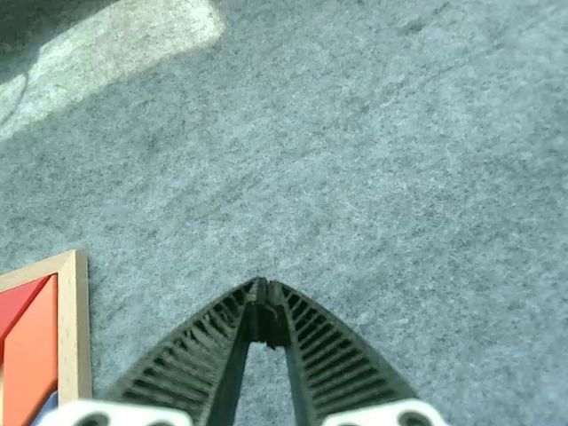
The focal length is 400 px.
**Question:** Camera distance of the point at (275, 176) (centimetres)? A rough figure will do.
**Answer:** 19 cm

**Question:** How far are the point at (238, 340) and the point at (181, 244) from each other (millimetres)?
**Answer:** 97 mm

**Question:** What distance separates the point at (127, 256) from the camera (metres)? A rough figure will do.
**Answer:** 0.19 m

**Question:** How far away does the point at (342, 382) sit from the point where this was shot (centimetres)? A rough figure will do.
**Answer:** 9 cm

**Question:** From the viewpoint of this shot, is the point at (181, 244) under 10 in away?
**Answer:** Yes

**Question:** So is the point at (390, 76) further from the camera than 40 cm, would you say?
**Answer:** No

